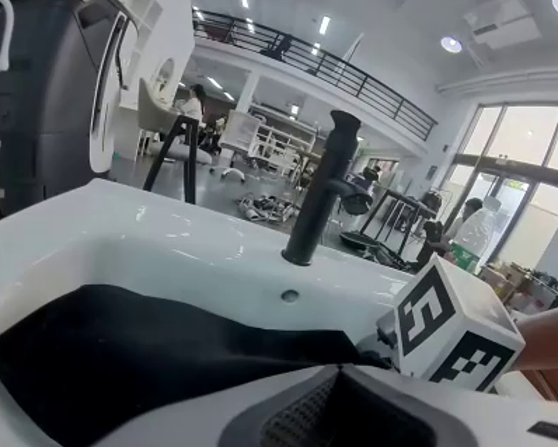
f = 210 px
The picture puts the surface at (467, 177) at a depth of 3.65 m.
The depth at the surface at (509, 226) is 2.37 m.
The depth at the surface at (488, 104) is 3.29 m.
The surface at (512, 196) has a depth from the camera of 2.49 m.
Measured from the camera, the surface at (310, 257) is 0.29 m away.
